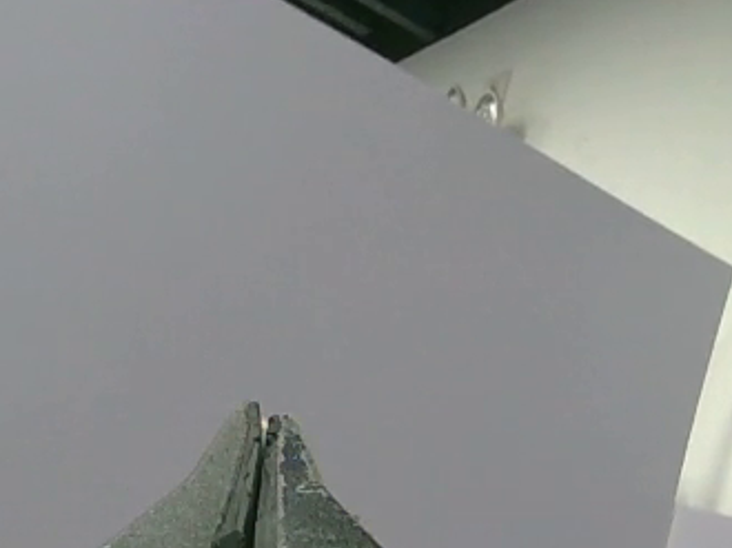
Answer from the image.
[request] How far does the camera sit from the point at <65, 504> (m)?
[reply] The estimated depth of the point at <65, 504> from the camera is 0.746 meters.
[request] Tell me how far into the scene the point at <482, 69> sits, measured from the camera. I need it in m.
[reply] The point at <482, 69> is at a depth of 2.697 meters.
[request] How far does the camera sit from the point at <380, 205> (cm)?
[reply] The estimated depth of the point at <380, 205> from the camera is 93.8 centimeters.
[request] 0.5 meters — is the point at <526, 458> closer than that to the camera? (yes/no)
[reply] No
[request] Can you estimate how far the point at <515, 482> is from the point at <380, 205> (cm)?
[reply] A straight line from the point at <380, 205> to the point at <515, 482> would be 35.5 centimeters long.
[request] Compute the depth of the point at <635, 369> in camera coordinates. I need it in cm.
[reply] Seen from the camera, the point at <635, 369> lies at a depth of 110.9 centimeters.
